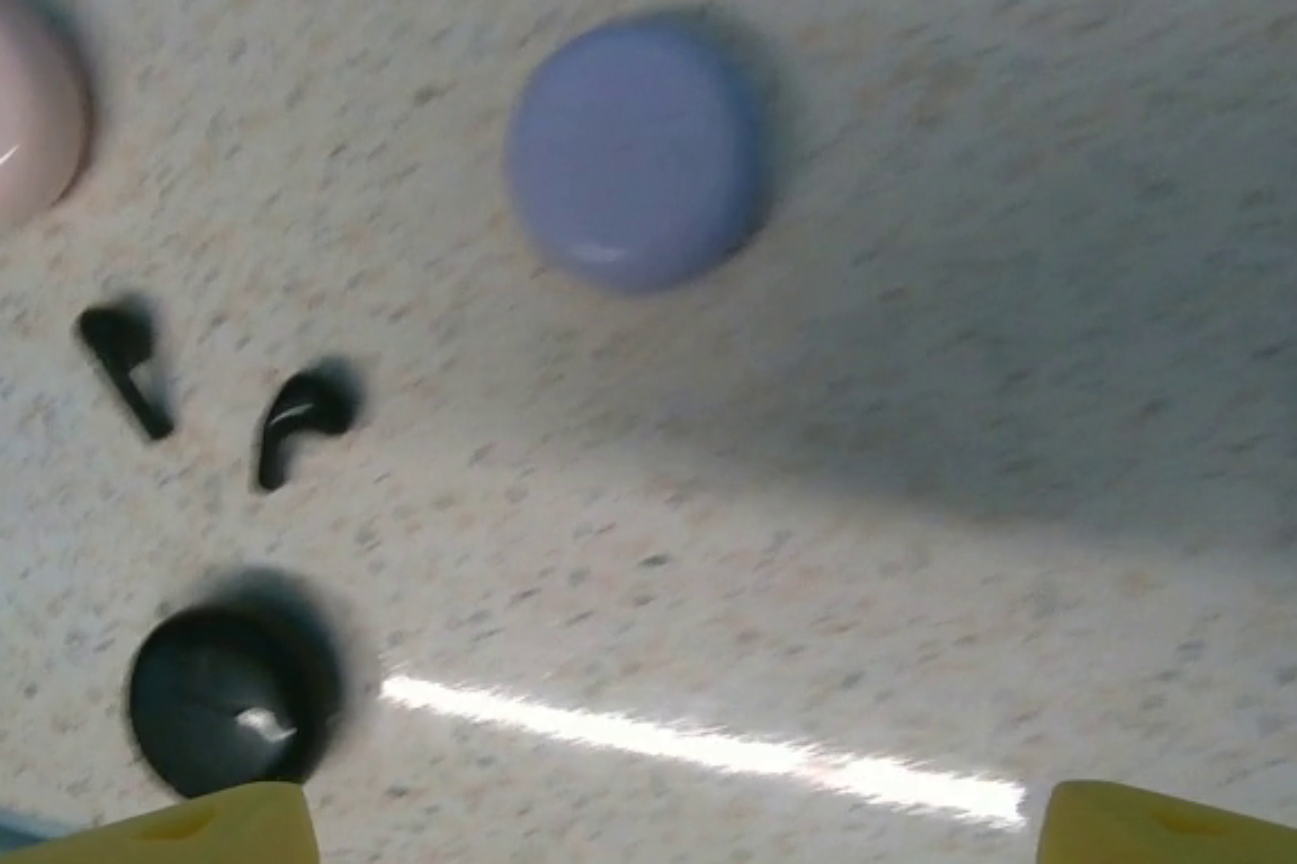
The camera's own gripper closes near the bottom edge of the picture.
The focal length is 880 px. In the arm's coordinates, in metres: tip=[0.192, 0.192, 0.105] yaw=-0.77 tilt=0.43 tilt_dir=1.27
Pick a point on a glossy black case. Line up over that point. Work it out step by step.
Glossy black case: at (231, 695)
Where the gripper would land: (761, 630)
Error right in the picture: about -0.116 m
Error up in the picture: about -0.016 m
Picture right, in the arm's axes = (cos(yaw), sin(yaw)) = (cos(-0.77), sin(-0.77)) = (0.718, -0.696)
Picture up, in the arm's axes = (-sin(yaw), cos(yaw)) = (0.696, 0.718)
Move = error right * picture right + error up * picture up = -0.116 * (0.718, -0.696) + (-0.016) * (0.696, 0.718) = (-0.094, 0.069) m
Goal = tip + move = (0.192, 0.192) + (-0.094, 0.069) = (0.098, 0.261) m
Distance to move = sqrt((-0.094)^2 + 0.069^2) = 0.117 m
Lined up before moving (within 0.02 m)? 0.117 >= 0.02, so no
